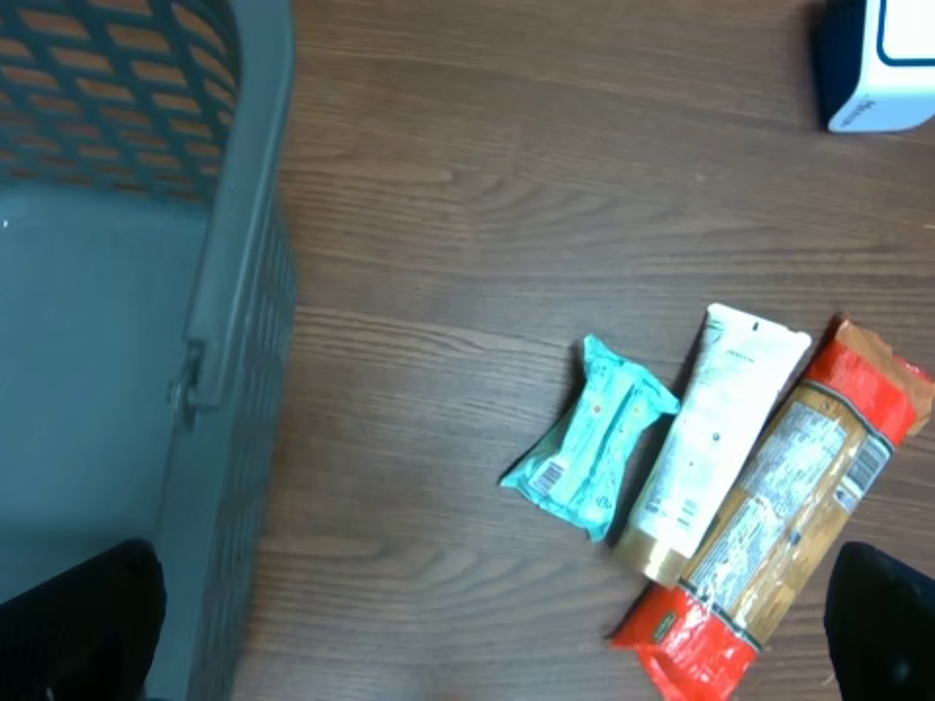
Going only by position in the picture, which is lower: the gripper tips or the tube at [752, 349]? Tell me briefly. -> The gripper tips are lower in the picture.
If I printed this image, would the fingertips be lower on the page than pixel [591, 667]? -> No.
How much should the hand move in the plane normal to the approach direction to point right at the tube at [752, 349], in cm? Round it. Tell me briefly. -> You'd move 19 cm right and 13 cm down.
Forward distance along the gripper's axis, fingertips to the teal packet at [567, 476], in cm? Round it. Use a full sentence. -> Moving straight along its axis, the tool tip reaches the level of the teal packet at [567, 476] after 29 cm.
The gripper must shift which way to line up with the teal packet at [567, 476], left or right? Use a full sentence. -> The side of the gripper that the teal packet at [567, 476] is on is the right.
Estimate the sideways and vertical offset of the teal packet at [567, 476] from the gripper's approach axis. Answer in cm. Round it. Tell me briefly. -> The gripper should go 6 cm right and 20 cm down.
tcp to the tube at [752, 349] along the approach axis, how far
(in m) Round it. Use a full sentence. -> The fingertips would draw even with the tube at [752, 349] after a forward move of 0.35 m.
